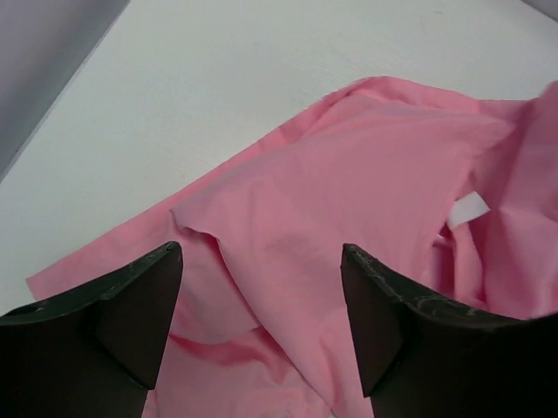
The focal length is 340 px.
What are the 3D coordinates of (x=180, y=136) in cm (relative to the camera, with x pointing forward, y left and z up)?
(38.3, 10.4, 8.5)

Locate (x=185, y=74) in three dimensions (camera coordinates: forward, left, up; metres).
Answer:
(0.394, 0.101, 0.160)

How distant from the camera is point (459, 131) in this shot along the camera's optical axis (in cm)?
39.4

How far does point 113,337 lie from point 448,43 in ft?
1.653

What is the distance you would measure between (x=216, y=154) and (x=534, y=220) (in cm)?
32.5

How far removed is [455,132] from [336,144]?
15.6 centimetres

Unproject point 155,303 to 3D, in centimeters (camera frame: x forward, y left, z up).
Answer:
(11.9, 4.1, -3.2)

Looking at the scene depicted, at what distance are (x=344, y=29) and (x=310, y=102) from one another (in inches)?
4.27

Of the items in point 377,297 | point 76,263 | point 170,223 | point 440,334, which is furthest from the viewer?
point 76,263

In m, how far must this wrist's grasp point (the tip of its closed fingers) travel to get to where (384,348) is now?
0.071

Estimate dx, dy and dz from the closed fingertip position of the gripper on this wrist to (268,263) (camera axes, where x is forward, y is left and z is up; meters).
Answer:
(0.132, -0.003, -0.025)

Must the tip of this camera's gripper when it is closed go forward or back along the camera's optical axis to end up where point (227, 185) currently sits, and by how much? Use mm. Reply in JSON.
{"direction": "forward", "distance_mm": 123}

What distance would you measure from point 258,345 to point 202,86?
0.288 m

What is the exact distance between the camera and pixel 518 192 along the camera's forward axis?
33.6cm

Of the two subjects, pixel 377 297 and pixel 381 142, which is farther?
pixel 381 142

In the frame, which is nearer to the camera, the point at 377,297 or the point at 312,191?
the point at 377,297

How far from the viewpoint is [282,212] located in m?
0.289

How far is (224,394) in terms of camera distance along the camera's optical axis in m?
0.314

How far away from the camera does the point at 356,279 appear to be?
0.397 feet

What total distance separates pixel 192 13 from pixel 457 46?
0.335m

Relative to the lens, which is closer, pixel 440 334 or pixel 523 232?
pixel 440 334

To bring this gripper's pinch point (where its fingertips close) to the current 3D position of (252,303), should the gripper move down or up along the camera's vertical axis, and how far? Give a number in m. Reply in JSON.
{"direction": "down", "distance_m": 0.059}

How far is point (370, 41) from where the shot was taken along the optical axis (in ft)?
1.389

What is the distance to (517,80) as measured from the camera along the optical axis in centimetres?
43.7

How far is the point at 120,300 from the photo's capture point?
0.092m

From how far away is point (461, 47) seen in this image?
1.430 feet

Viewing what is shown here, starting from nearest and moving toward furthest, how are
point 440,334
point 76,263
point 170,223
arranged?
point 440,334
point 170,223
point 76,263
